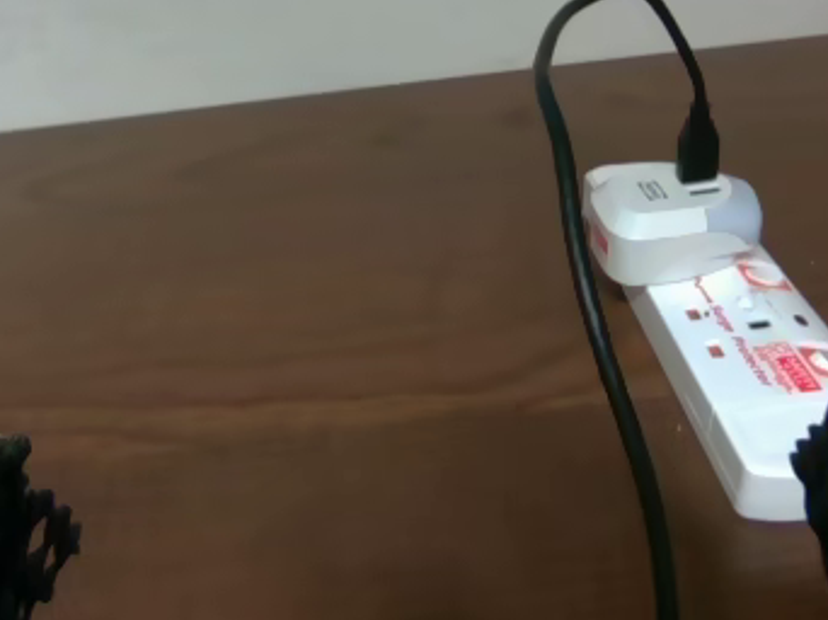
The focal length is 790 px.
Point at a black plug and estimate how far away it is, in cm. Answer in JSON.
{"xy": [698, 136], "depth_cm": 33.1}
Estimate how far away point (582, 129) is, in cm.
52.4
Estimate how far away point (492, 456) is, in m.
0.302
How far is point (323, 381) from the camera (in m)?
0.348
